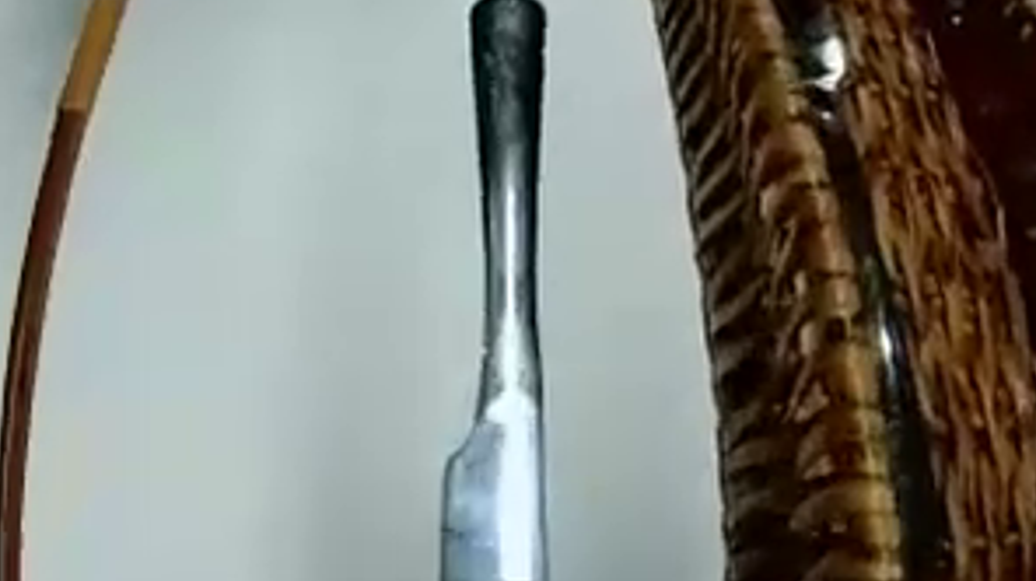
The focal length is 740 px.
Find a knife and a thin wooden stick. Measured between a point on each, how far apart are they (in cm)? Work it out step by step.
Knife: pixel (502, 498), depth ~ 13.1 cm
Thin wooden stick: pixel (33, 330), depth ~ 15.0 cm
Gap across the image ~ 11.5 cm
Depth gap = 15.0 - 13.1 = 1.9 cm
Total distance = sqrt(gap across the image**2 + depth gap**2) = sqrt(11.5**2 + 1.9**2) = 11.7 cm
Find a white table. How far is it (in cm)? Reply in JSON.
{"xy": [278, 5], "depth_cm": 18.3}
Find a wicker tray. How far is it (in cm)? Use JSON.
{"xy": [820, 460], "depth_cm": 9.8}
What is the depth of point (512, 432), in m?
0.14
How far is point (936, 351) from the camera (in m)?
0.14
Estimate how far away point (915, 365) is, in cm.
14.1
